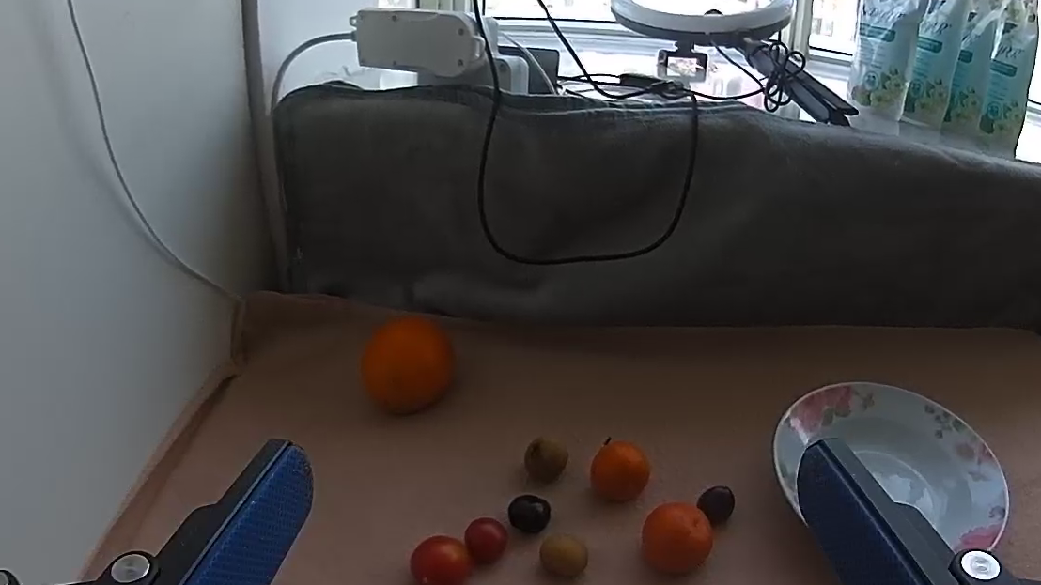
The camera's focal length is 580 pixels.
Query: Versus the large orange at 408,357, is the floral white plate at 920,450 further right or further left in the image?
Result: right
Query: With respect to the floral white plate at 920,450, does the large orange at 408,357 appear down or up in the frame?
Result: up
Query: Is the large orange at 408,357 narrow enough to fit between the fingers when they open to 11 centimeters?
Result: Yes.
